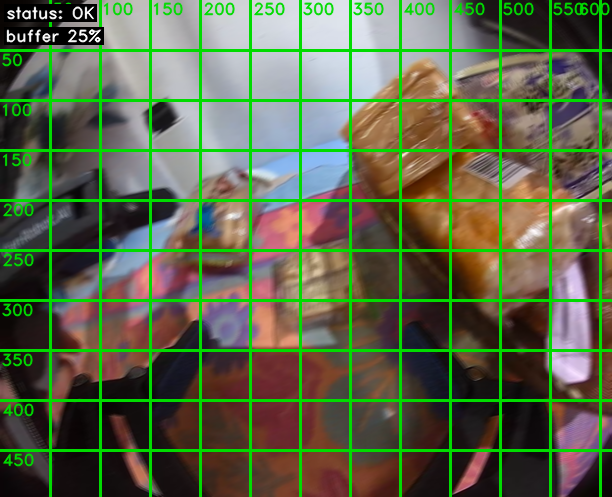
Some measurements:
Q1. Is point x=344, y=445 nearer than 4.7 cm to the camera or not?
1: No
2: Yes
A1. 1

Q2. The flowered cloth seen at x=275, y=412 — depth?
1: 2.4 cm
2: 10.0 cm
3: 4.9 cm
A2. 2

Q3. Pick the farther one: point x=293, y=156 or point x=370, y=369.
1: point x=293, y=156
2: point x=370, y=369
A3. 1

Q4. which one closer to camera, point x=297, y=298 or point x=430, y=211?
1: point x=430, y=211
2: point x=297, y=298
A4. 1

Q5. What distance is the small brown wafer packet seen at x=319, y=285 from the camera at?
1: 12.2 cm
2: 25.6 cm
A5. 1

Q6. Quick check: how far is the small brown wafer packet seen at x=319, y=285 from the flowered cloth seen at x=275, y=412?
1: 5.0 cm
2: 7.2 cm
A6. 2

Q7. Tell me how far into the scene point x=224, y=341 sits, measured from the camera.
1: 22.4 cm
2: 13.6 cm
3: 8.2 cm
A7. 2

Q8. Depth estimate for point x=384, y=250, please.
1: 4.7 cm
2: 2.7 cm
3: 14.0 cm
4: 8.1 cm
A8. 3

